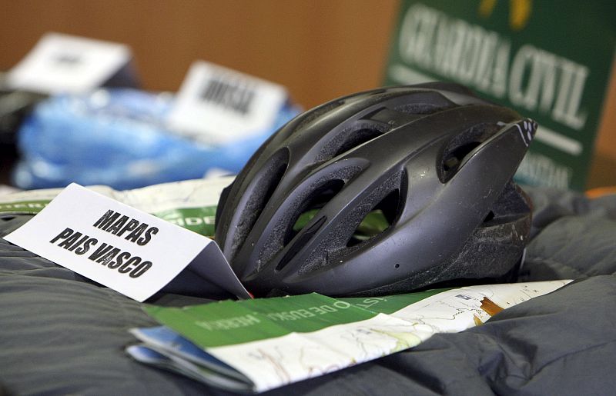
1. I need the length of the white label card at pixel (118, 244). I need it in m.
0.166 meters
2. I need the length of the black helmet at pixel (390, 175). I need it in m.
0.236 meters
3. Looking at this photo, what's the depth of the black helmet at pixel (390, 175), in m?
0.891 meters
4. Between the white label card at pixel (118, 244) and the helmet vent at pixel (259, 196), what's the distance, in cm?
12.9 centimeters
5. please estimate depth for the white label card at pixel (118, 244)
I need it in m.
0.863 meters
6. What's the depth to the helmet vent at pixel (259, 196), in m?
0.940 meters
